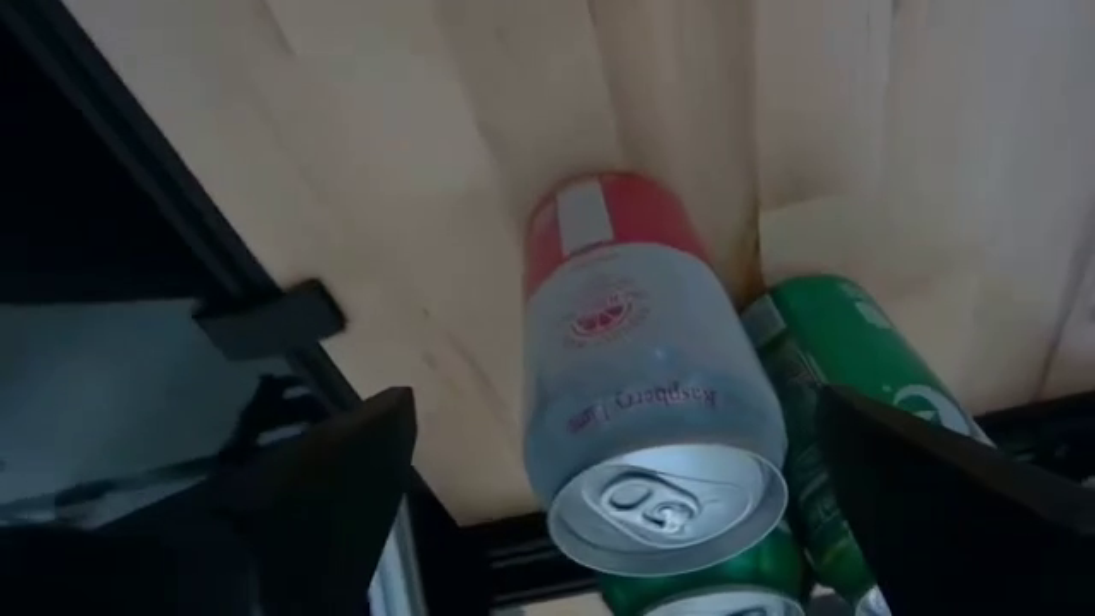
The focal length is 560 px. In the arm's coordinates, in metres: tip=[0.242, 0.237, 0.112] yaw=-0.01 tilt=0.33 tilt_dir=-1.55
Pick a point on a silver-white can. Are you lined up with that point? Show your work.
Silver-white can: at (642, 394)
Where the gripper would land: (585, 215)
Gap right in the image ≈ 0.009 m
Gap up in the image ≈ -0.004 m
Image right, in the arm's axes = (cos(yaw), sin(yaw)) = (cos(-0.01), sin(-0.01)) = (1.000, -0.010)
Image up, in the arm's axes = (-sin(yaw), cos(yaw)) = (0.010, 1.000)
Move = gap right * image right + gap up * image up = 0.009 * (1.000, -0.010) + (-0.004) * (0.010, 1.000) = (0.009, -0.004) m
Goal = tip + move = (0.242, 0.237) + (0.009, -0.004) = (0.251, 0.233) m
Distance to move = sqrt(0.009^2 + (-0.004)^2) = 0.010 m
Lined up (within 0.02 m)? 0.010 < 0.02, so yes
